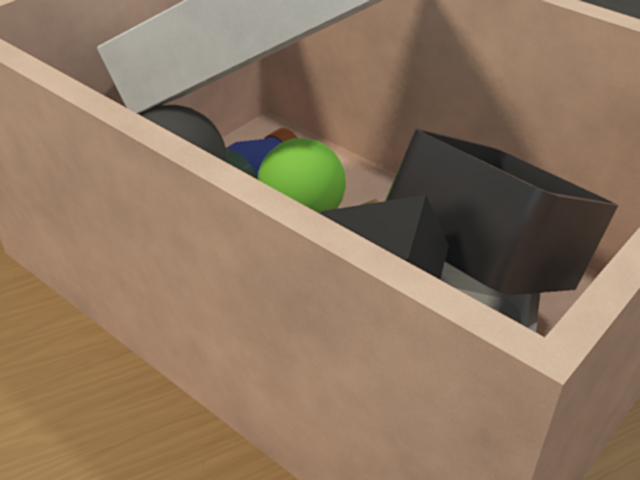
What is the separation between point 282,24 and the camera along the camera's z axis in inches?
17.07

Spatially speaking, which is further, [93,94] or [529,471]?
[93,94]

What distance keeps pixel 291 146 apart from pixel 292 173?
0.02 m

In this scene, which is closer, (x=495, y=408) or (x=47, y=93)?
(x=495, y=408)

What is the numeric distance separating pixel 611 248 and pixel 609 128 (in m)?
0.09

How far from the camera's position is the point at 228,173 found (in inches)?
12.98

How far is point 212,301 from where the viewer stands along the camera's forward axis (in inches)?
14.84

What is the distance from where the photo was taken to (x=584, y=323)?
26.8cm

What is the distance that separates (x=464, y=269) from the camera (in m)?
0.38

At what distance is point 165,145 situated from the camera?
0.34 metres

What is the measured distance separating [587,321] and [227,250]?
0.498 ft

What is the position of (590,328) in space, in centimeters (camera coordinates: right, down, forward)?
(9.0, 3.0, 26.6)

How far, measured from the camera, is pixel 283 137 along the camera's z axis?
0.58 m

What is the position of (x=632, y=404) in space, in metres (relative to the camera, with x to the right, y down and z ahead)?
(0.176, 0.093, 0.448)

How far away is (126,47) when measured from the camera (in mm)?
459

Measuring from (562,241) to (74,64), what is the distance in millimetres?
316

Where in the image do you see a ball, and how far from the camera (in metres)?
[305, 173], 0.484 metres

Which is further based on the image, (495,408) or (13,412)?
(13,412)
